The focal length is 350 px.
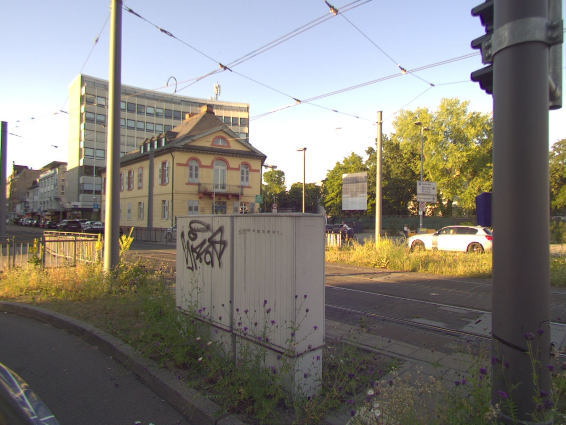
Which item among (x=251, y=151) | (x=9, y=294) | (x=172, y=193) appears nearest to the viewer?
(x=9, y=294)

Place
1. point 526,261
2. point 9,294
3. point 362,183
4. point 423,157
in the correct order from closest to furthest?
point 9,294, point 526,261, point 362,183, point 423,157

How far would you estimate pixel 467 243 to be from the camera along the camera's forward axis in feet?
53.6

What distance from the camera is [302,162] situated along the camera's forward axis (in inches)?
630

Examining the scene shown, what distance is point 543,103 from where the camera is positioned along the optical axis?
172 cm

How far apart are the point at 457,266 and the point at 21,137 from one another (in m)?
22.5

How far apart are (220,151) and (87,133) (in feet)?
135

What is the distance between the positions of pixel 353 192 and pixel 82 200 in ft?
160

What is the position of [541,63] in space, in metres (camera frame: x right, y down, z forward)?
(1.32, -0.74, 1.74)

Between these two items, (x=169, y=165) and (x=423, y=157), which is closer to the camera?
(x=169, y=165)

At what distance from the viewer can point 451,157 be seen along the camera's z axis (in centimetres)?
5090

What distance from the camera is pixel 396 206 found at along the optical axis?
196 ft

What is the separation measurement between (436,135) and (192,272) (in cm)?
5260

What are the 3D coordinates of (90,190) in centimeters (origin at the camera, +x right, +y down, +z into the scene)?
(-3539, -391, 6670)

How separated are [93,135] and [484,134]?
68571mm

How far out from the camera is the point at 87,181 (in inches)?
2608

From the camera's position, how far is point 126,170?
1874 inches

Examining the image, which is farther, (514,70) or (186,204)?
(186,204)

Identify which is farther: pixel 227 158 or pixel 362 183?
pixel 362 183

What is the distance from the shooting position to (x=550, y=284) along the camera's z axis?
8.23 metres

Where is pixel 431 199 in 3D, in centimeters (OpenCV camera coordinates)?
(1126, -95, 2626)

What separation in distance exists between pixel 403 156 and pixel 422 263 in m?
55.4

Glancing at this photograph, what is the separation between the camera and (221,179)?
4453 cm
